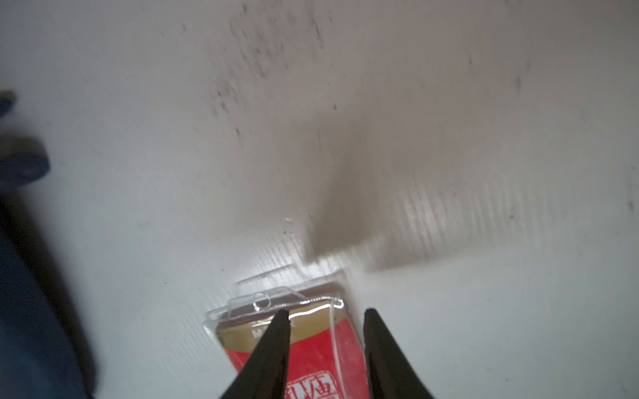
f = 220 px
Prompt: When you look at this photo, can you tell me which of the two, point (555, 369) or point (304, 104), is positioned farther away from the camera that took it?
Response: point (555, 369)

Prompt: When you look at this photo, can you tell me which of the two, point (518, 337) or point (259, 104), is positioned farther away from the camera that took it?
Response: point (518, 337)

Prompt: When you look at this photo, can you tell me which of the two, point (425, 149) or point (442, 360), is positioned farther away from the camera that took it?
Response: point (442, 360)

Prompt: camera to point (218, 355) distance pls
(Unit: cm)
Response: ~13.6 cm

